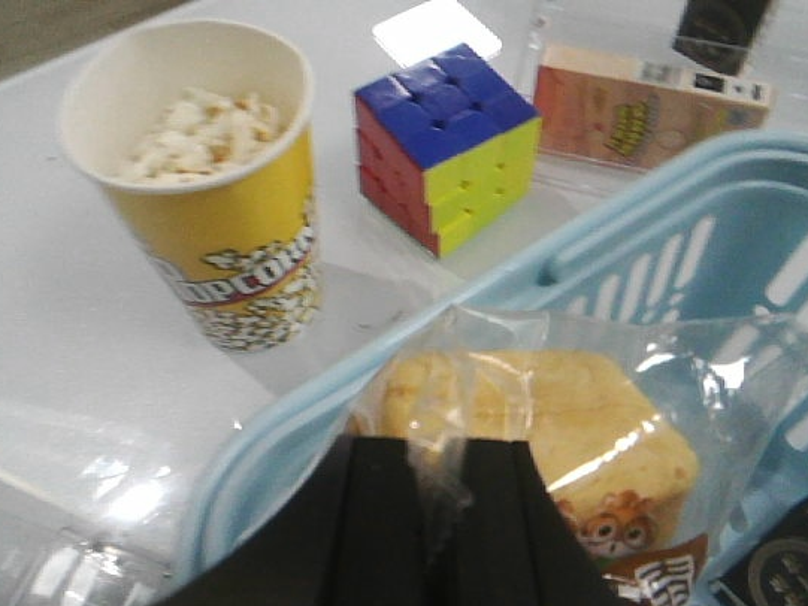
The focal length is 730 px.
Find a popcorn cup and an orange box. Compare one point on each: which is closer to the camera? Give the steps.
Popcorn cup: at (229, 238), depth ≈ 36.1 cm
Orange box: at (623, 111), depth ≈ 50.0 cm
Compare the depths: 36.1 < 50.0
Closer to the camera: popcorn cup
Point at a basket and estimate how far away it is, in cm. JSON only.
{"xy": [763, 220], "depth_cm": 34.0}
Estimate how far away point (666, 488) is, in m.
0.15
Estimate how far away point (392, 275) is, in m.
0.51
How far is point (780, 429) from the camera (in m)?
0.41
